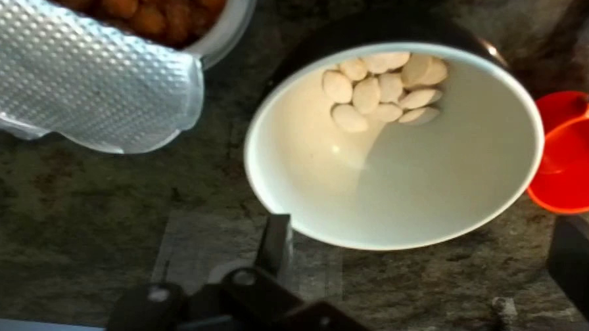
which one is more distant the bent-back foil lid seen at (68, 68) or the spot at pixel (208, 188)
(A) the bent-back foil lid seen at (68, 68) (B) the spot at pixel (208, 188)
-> B
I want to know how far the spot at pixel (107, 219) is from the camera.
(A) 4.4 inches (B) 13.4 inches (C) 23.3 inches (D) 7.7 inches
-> B
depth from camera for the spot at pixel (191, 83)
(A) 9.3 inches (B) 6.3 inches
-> B
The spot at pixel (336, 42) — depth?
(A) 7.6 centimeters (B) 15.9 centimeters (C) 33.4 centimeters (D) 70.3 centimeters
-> B
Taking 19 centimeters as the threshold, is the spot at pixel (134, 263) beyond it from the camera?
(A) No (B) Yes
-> B
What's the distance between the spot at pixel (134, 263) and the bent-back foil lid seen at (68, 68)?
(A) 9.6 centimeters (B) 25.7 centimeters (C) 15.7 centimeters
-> B
